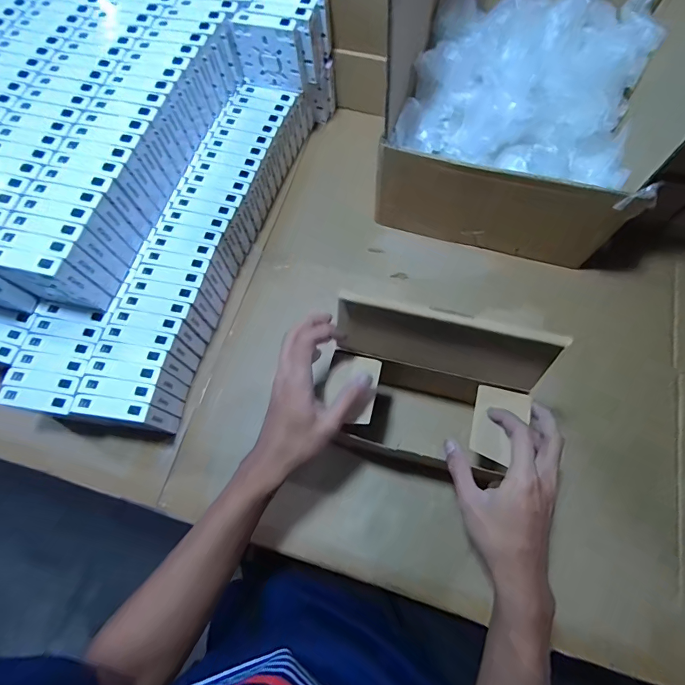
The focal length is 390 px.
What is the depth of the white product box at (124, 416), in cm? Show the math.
Edges: (72, 403), (179, 423)
Actual span ≈ 13.0 cm
Apparent span = √((179 − 72)² + (423 − 403)²) = 109 px
Distance from the camera = focal length × actual span ÷ apparent span = 390 × 13.0 ÷ 109 = 46.5 cm
